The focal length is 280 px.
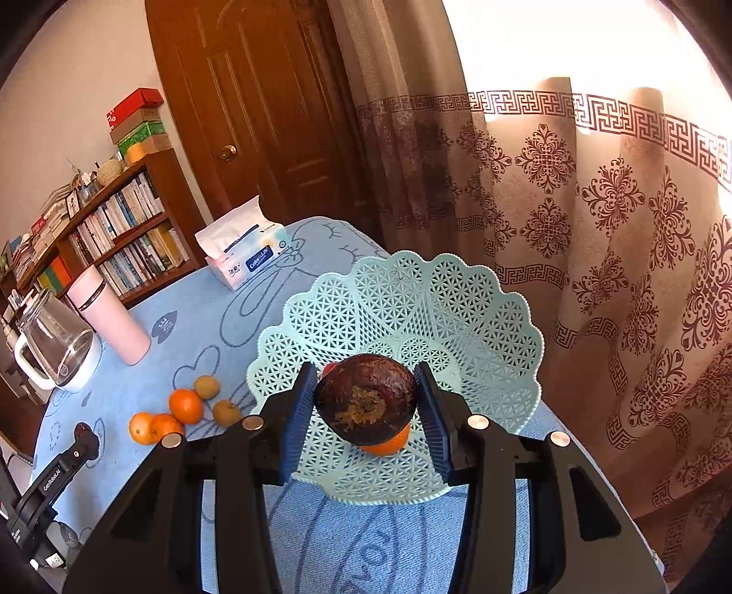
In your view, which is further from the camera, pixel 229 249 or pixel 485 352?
pixel 229 249

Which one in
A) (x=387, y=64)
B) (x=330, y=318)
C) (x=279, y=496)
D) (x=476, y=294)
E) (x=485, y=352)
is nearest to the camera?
(x=279, y=496)

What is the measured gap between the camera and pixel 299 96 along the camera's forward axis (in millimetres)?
951

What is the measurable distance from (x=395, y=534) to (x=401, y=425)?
104 mm

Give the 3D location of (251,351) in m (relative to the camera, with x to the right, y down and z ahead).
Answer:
(-0.125, 0.058, 0.294)

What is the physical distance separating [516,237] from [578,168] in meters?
0.272

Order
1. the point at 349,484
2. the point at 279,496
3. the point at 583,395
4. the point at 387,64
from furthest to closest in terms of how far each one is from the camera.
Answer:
the point at 387,64
the point at 583,395
the point at 279,496
the point at 349,484

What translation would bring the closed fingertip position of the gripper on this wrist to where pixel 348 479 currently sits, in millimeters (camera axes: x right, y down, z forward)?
(-10, 71, 13)

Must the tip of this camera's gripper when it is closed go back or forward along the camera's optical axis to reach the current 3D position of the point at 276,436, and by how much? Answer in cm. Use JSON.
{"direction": "back", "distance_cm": 5.5}

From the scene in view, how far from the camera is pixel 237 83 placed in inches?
33.30

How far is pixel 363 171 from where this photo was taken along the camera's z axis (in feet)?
3.920

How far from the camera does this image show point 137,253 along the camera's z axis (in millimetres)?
1022

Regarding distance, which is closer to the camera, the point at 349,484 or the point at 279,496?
the point at 349,484

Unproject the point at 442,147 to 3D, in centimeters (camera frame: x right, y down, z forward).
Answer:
(24.0, -46.4, 74.5)

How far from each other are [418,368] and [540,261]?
61.5 centimetres

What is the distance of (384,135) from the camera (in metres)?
0.772

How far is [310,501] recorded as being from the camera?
0.533 feet

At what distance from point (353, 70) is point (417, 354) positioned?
948 mm

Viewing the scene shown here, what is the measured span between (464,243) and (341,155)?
0.679 m

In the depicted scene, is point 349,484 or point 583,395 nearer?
point 349,484

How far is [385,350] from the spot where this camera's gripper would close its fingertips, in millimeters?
125

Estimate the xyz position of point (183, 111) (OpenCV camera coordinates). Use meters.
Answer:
(-0.805, -0.842, 0.848)

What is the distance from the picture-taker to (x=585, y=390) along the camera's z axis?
1.570ft

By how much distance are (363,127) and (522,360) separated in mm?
964

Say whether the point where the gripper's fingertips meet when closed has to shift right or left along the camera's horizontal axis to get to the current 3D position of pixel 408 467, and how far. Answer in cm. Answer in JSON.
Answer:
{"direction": "right", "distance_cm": 2.8}

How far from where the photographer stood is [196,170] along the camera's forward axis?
1035 millimetres

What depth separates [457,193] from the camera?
80.2cm
